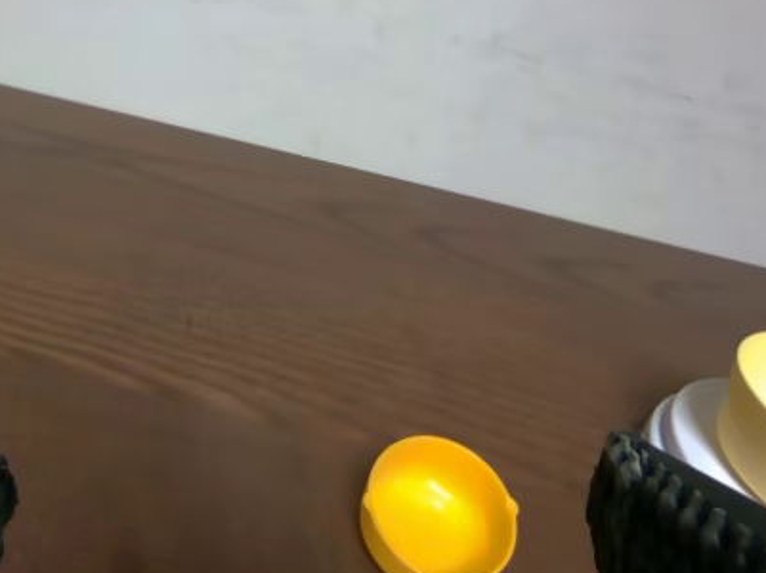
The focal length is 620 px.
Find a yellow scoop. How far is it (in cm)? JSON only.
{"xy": [440, 510], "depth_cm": 27.9}
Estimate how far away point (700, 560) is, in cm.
7.2
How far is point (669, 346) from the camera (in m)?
0.45
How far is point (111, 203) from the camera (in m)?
0.47
